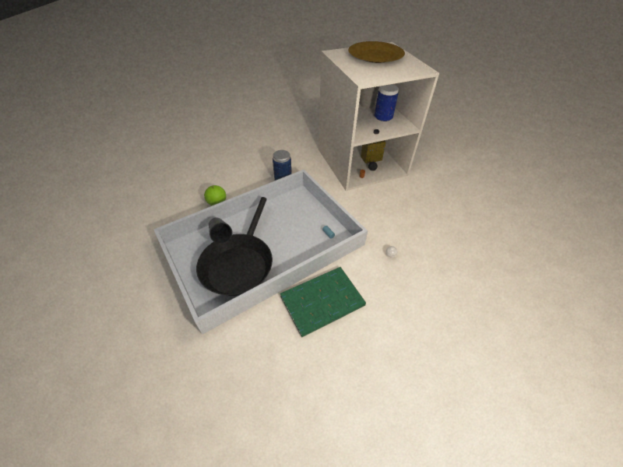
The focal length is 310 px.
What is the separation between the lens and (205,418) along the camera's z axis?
75.6 centimetres

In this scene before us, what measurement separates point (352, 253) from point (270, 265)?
0.289 metres

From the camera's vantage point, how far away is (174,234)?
1.105m

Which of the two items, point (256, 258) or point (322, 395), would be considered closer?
point (322, 395)

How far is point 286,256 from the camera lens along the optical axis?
1074 millimetres

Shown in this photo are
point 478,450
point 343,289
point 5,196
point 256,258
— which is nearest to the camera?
point 478,450

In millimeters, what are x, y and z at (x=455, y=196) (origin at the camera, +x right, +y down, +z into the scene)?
(592, -152, 1286)

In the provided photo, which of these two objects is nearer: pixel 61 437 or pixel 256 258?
pixel 61 437

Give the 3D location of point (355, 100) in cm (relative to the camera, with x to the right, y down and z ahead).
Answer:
(14.3, -43.2, 102.0)

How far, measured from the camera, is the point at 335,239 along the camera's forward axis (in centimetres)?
112.6

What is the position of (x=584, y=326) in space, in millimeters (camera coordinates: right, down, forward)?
(799, 272, 919)

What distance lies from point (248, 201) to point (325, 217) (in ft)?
0.990

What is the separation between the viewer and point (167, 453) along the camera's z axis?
0.710 meters

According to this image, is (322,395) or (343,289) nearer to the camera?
(322,395)

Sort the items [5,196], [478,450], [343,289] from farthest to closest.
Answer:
[5,196] > [343,289] > [478,450]

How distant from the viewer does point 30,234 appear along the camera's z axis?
44.62 inches

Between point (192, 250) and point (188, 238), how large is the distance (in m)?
0.059

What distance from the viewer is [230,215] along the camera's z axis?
1.196 metres

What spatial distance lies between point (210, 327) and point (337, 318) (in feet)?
1.198

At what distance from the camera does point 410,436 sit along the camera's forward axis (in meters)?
0.735

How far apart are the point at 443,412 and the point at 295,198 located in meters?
0.856

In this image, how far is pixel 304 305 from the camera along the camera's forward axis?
0.935 m

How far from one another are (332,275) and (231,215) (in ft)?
1.524
